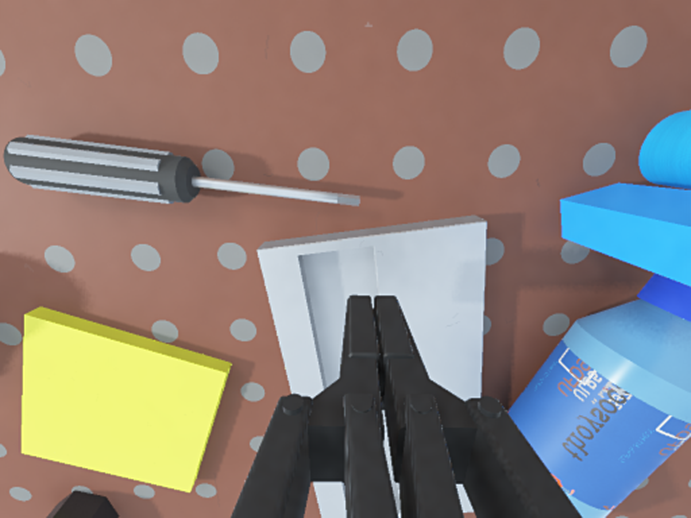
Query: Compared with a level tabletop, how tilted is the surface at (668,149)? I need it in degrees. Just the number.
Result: 87
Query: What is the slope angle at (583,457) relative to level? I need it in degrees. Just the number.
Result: 38
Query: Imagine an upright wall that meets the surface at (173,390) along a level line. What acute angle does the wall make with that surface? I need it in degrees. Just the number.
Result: 90
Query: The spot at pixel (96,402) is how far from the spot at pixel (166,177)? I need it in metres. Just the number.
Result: 0.15
